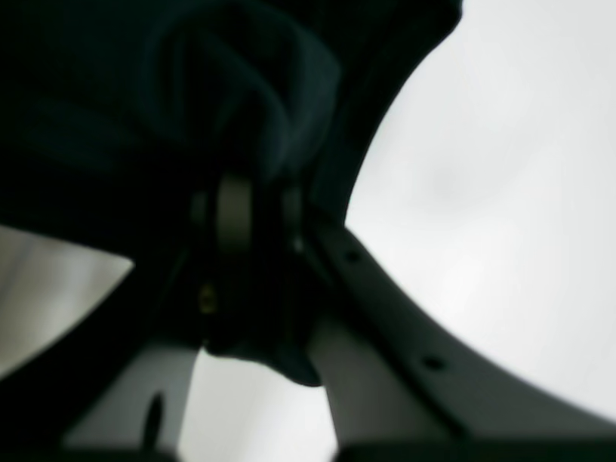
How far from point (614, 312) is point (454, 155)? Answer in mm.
135

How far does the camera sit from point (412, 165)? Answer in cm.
20.7

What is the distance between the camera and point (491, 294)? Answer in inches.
9.1

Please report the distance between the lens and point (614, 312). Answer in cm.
25.3

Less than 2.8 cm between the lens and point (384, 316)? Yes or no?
No

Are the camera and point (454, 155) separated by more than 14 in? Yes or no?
No

